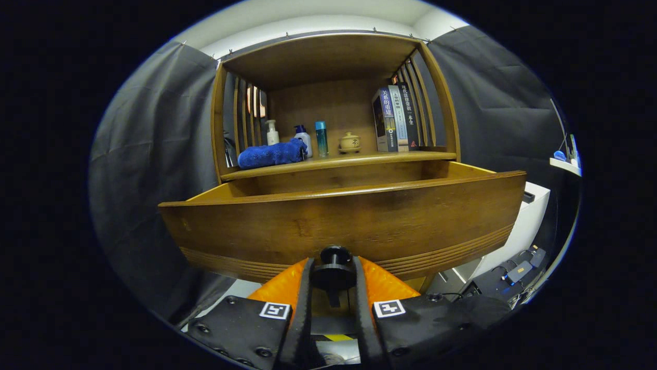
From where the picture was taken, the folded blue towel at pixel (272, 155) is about 0.415 meters away.
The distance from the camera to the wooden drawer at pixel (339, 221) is 0.151 meters.
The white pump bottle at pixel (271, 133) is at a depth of 0.609 meters.
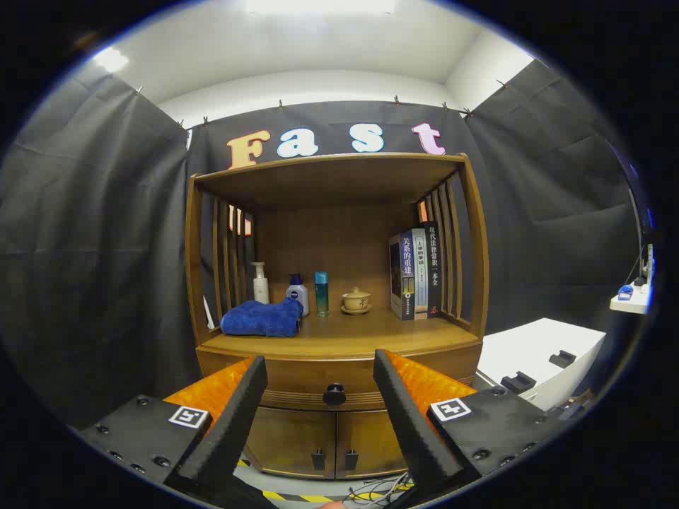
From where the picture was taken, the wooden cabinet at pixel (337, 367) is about 0.360 meters away.
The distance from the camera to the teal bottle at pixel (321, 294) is 0.674 meters.
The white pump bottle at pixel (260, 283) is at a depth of 0.670 meters.
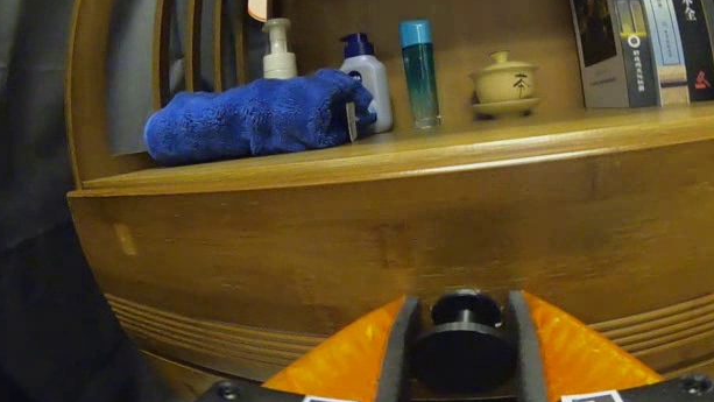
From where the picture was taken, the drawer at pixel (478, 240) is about 0.150 meters away.
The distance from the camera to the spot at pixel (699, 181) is 0.113 meters.
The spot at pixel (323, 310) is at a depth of 0.185 meters.
